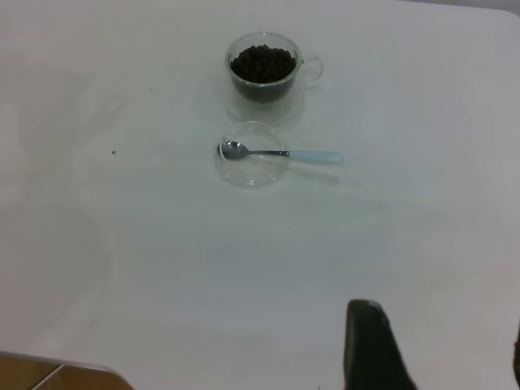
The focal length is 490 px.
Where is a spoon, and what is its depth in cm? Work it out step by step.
Location: (233, 150)
Endpoints: (217, 148), (339, 162)
Apparent span = sqrt((339 - 217)^2 + (162 - 148)^2) = 123 px
True span ≈ 14.0 cm
Depth = focal length * true span / apparent span = 490 * 14.0 / 123 = 55.8 cm
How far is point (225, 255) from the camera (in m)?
0.50
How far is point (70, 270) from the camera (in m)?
0.49
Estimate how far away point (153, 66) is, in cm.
63.8
